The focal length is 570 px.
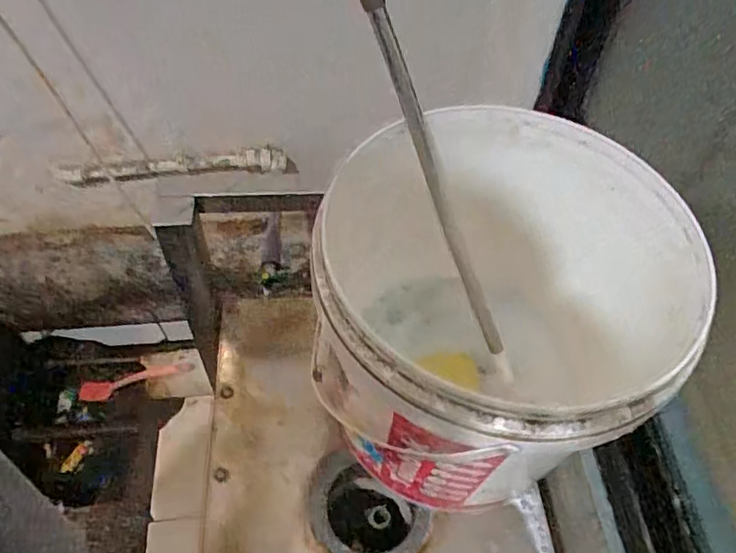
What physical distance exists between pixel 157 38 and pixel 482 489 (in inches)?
24.61

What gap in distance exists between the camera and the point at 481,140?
1.795ft

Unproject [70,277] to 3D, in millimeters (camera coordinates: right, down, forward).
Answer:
(-647, 3, 1239)

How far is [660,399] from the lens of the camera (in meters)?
0.397

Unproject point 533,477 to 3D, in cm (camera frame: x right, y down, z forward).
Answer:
(17.0, 20.6, 59.5)

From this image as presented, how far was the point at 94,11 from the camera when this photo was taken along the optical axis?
739 millimetres

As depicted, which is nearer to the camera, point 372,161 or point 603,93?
point 372,161

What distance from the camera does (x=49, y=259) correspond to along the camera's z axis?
1193 mm

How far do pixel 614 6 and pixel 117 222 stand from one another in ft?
2.962

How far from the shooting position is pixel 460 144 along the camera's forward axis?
550mm

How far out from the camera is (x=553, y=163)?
1.798 feet

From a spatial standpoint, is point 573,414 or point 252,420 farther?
point 252,420

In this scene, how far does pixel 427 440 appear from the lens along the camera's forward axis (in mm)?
464

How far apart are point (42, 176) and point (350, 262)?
68.5 cm

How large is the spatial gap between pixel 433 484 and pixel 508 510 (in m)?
0.132

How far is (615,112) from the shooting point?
756mm

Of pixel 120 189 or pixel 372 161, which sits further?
pixel 120 189

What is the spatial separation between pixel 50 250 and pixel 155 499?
0.590 metres

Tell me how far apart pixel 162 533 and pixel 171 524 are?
0.026 meters

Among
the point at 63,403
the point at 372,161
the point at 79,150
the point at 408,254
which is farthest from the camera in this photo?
the point at 63,403

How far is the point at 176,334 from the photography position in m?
1.481

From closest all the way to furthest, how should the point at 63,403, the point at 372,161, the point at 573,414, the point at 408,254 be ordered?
the point at 573,414 → the point at 372,161 → the point at 408,254 → the point at 63,403

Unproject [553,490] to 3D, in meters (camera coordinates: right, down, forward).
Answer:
(0.202, 0.233, 0.630)
